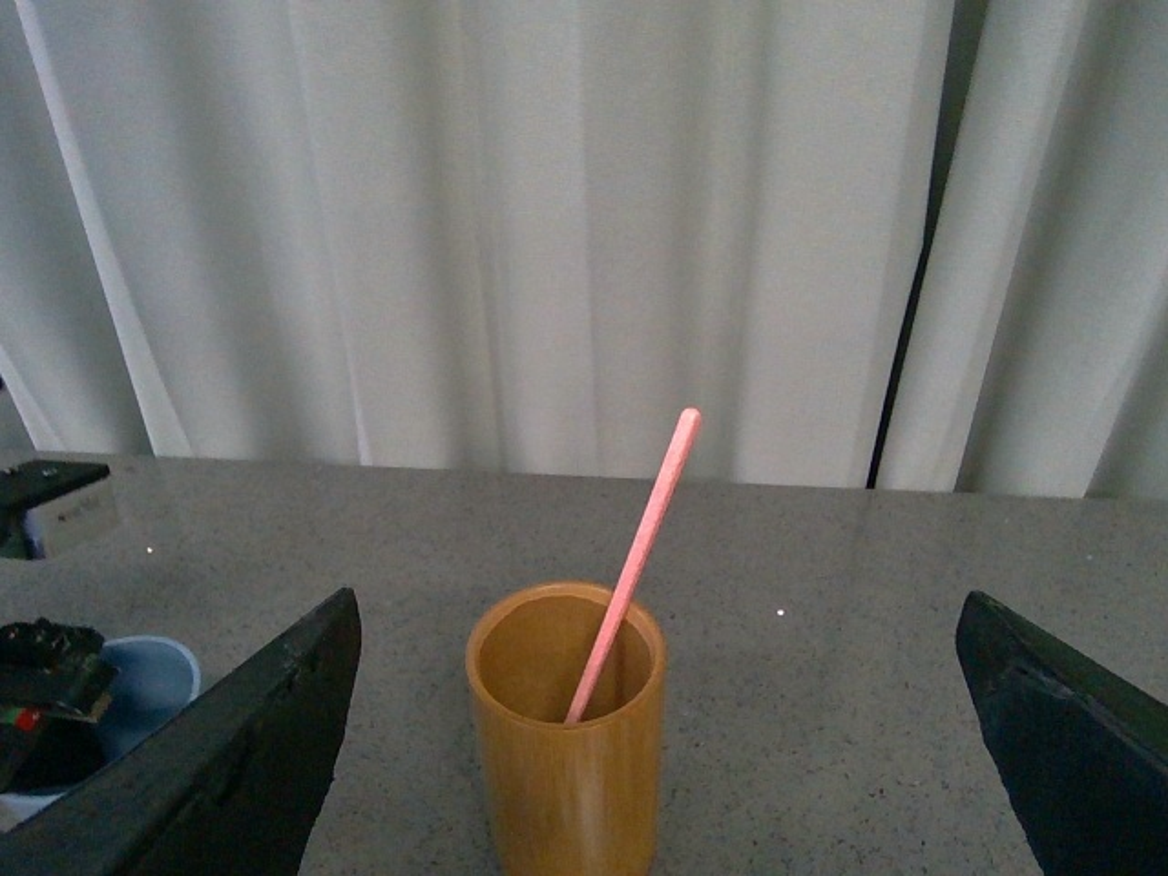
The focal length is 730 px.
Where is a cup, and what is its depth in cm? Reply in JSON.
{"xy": [570, 789], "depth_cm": 27.6}
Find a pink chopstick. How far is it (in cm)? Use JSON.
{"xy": [687, 424], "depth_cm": 27.3}
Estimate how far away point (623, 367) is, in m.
0.594
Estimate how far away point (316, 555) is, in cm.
55.9
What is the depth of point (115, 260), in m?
0.580
